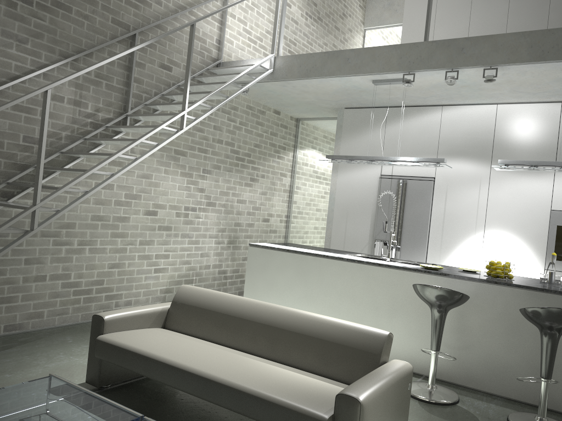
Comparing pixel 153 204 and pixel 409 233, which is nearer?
pixel 153 204

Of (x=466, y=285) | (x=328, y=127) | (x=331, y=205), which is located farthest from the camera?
(x=328, y=127)

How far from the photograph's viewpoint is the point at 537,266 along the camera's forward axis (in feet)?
18.8

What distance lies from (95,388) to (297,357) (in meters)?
1.49

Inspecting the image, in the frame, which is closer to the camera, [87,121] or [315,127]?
[87,121]

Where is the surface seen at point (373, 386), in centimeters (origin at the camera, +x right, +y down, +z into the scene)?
(48, 92, 254)

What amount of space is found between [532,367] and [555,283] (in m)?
0.92

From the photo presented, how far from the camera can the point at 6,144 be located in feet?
14.2

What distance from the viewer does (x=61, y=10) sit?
465cm

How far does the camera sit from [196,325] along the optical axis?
372 centimetres

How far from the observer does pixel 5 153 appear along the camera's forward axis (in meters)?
4.33

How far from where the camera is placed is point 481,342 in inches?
167

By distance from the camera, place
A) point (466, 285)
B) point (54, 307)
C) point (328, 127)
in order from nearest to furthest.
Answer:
point (466, 285) → point (54, 307) → point (328, 127)

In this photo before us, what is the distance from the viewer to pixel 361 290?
4869 millimetres

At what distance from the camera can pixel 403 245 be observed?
6.56m

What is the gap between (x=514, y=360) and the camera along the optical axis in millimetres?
4098

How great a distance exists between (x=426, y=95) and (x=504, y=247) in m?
2.09

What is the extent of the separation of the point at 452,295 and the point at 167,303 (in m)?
2.29

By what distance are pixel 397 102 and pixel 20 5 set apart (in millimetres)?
4487

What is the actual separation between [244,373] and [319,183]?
546 cm

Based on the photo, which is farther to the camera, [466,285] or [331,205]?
[331,205]

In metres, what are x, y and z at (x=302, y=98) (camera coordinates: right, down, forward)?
(0.31, -1.59, 6.87)

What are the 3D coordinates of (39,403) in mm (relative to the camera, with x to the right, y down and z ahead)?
(-1271, 1020, 2565)
